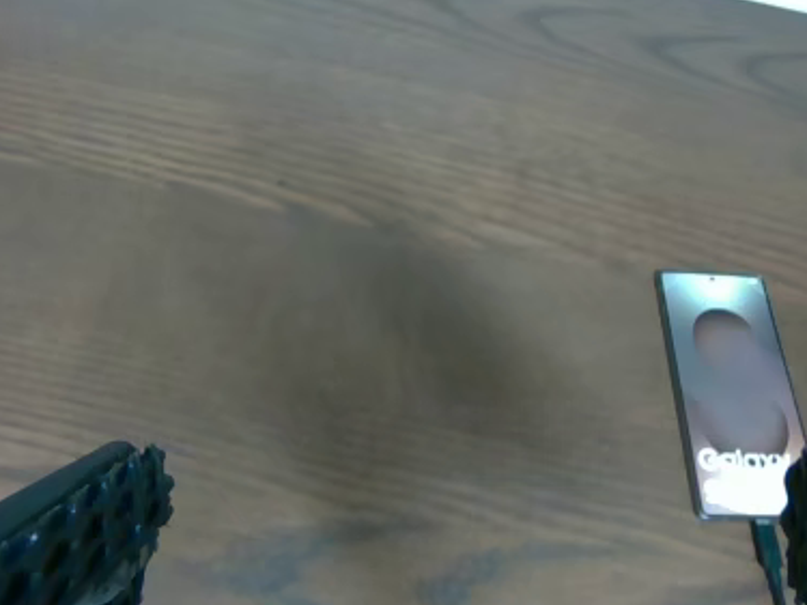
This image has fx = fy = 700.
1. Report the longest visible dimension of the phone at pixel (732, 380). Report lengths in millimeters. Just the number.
161
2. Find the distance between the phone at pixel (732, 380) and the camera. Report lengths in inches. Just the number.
17.6
